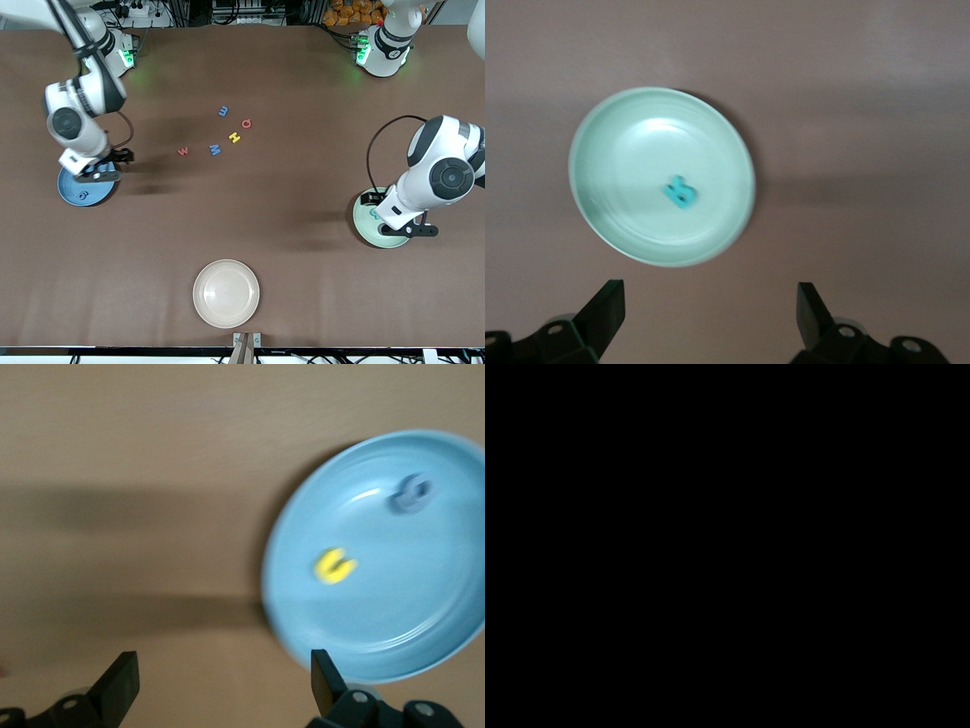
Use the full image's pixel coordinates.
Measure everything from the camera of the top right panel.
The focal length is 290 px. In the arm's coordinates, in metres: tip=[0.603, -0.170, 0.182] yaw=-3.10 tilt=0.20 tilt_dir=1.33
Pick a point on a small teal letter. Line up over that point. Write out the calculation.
Small teal letter: at (680, 192)
Where the gripper would land: (728, 198)
Gap right in the image ≈ -0.054 m
Gap up in the image ≈ 0.006 m
Image right, in the arm's axes = (cos(yaw), sin(yaw)) = (cos(-3.10), sin(-3.10)) = (-0.999, -0.042)
Image up, in the arm's axes = (-sin(yaw), cos(yaw)) = (0.042, -0.999)
Move = gap right * image right + gap up * image up = -0.054 * (-0.999, -0.042) + 0.006 * (0.042, -0.999) = (0.054, -0.004) m
New position = tip + move = (0.603, -0.170) + (0.054, -0.004) = (0.657, -0.174) m
Distance to move = sqrt(0.054^2 + (-0.004)^2) = 0.054 m
Lined up to begin with (within 0.02 m)? 0.054 >= 0.02, so no
